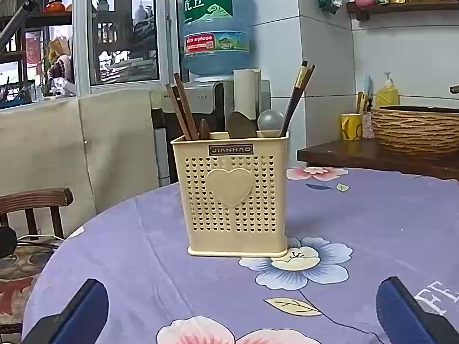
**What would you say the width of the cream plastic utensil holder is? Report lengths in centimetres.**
13.0

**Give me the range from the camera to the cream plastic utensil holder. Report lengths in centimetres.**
40.4

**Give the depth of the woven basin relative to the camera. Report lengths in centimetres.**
86.1

